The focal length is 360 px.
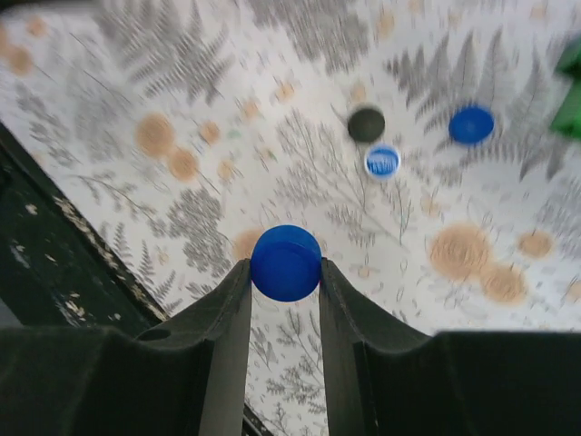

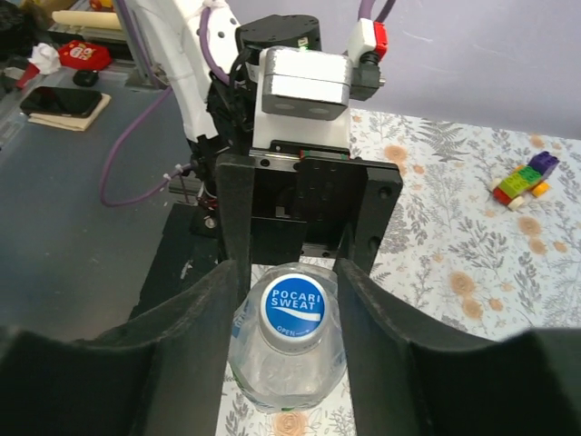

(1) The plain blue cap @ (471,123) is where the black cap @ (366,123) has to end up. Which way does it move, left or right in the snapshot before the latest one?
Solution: Right
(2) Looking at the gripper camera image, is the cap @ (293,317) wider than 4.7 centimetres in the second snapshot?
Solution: Nope
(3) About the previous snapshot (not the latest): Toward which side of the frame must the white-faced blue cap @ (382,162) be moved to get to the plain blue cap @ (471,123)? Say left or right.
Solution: Right
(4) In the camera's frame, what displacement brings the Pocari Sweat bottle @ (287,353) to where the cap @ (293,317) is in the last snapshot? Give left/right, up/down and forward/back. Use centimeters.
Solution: Right by 0.3 centimetres; up by 1.7 centimetres; back by 0.5 centimetres
